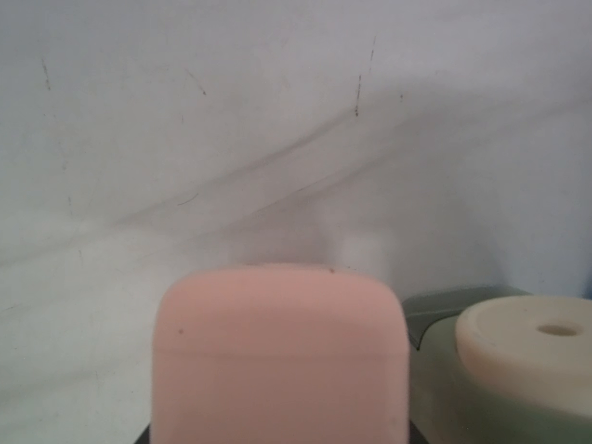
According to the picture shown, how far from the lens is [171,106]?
0.13m

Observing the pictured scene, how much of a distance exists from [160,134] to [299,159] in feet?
0.19

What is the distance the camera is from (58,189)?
5.11 inches

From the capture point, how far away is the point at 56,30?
4.88 inches

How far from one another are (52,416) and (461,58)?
230 millimetres

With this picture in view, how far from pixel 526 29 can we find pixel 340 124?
0.08 meters

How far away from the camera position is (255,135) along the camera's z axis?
5.29 inches

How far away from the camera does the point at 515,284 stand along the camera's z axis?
0.489ft

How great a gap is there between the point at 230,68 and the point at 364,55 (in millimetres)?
53

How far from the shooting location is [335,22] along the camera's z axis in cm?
13.2

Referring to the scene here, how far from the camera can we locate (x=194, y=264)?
0.452 ft

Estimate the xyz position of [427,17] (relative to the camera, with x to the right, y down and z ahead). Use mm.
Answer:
(51, -75, 134)

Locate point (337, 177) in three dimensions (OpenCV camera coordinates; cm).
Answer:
(1.7, -1.7, 13.9)

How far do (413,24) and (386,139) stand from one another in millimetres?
42

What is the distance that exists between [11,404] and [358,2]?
0.22 meters

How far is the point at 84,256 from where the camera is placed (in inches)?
5.25

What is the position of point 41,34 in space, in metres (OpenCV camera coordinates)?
(-0.103, -0.071, 0.124)

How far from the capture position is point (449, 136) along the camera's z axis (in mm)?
140
